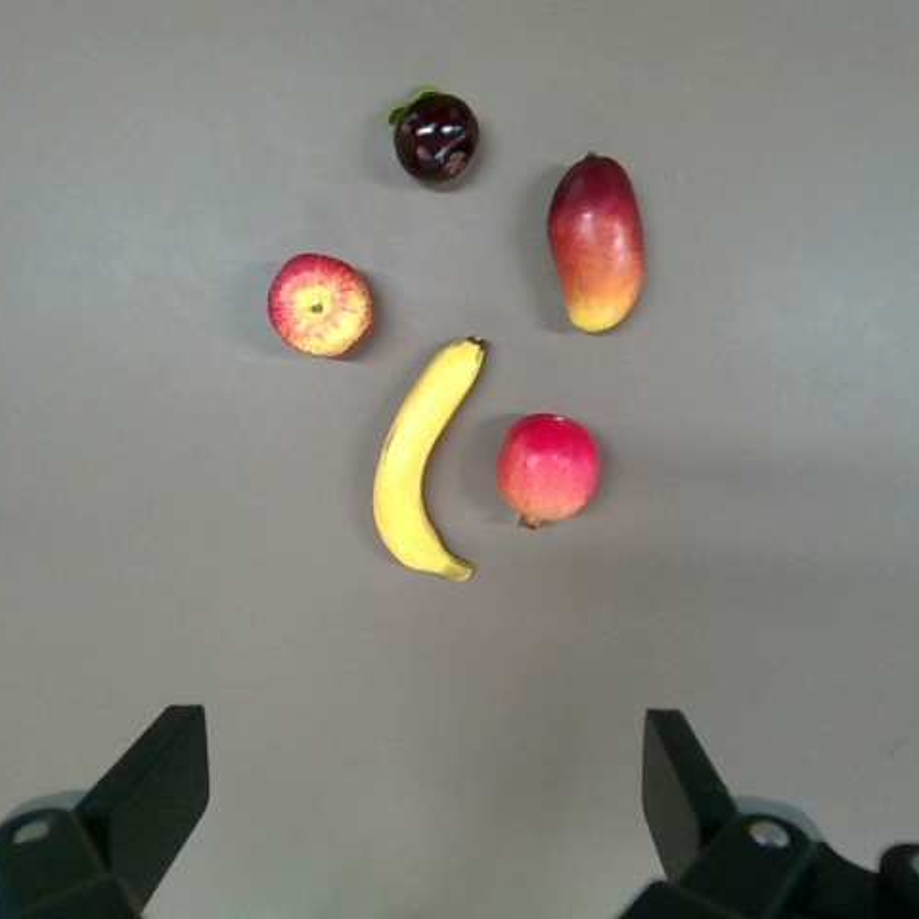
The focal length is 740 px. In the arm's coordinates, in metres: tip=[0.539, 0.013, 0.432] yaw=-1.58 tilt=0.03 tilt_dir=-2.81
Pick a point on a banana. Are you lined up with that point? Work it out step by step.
Banana: pixel (429, 406)
Spot straight below the gripper: (454, 482)
Gap right in the picture ≈ -0.017 m
Gap up in the picture ≈ 0.063 m
Picture right, in the arm's axes = (cos(yaw), sin(yaw)) = (cos(-1.58), sin(-1.58)) = (-0.009, -1.000)
Picture up, in the arm's axes = (-sin(yaw), cos(yaw)) = (1.000, -0.009)
Move = gap right × picture right + gap up × picture up = -0.017 × (-0.009, -1.000) + 0.063 × (1.000, -0.009) = (0.063, 0.016) m
Goal = tip + move = (0.539, 0.013) + (0.063, 0.016) = (0.602, 0.029) m
Distance to move = √(0.063² + 0.016²) = 0.065 m
Lined up (within 0.02 m)? 0.065 ≥ 0.02, so no
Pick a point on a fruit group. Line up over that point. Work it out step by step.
Fruit group: pixel (594, 228)
Spot straight below the gripper: (454, 482)
Gap right in the picture ≈ 0.102 m
Gap up in the picture ≈ 0.186 m
Picture right, in the arm's axes = (cos(yaw), sin(yaw)) = (cos(-1.58), sin(-1.58)) = (-0.009, -1.000)
Picture up, in the arm's axes = (-sin(yaw), cos(yaw)) = (1.000, -0.009)
Move = gap right × picture right + gap up × picture up = 0.102 × (-0.009, -1.000) + 0.186 × (1.000, -0.009) = (0.185, -0.104) m
Goal = tip + move = (0.539, 0.013) + (0.185, -0.104) = (0.724, -0.091) m
Distance to move = √(0.185² + (-0.104)²) = 0.212 m
Lined up already (within 0.02 m)? 0.212 ≥ 0.02, so no
